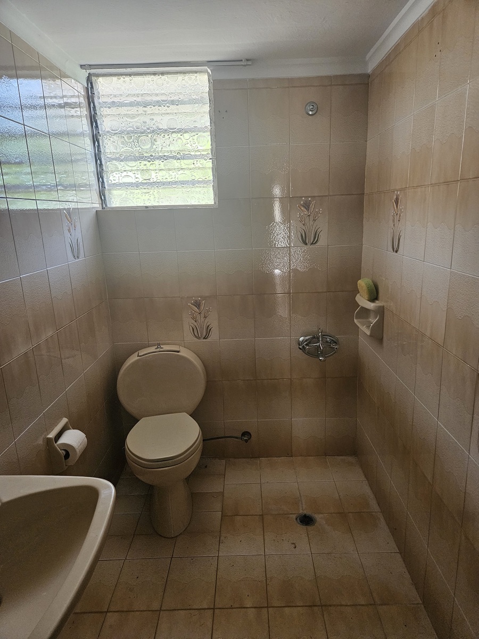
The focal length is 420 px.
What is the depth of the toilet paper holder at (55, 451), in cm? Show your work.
Opposite edges: (62, 418), (55, 474)
Physical span ≈ 22.4 cm
Span in the image = √((62 - 55)² + (474 - 418)²) = 56 px
Depth = focal length × physical span / span in the image = 420 × 22.4 / 56 = 168.0 cm
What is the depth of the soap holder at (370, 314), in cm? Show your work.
Opposite edges: (358, 293), (380, 340)
Physical span ≈ 24.8 cm
Span in the image = √((380 - 358)² + (340 - 293)²) = 52 px
Depth = focal length × physical span / span in the image = 420 × 24.8 / 52 = 200.3 cm
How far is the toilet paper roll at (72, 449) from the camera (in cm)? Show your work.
Opposite edges: (85, 435), (65, 464)
Physical span ≈ 14.2 cm
Span in the image = √((85 - 65)² + (464 - 435)²) = 35 px
Depth = focal length × physical span / span in the image = 420 × 14.2 / 35 = 170.4 cm
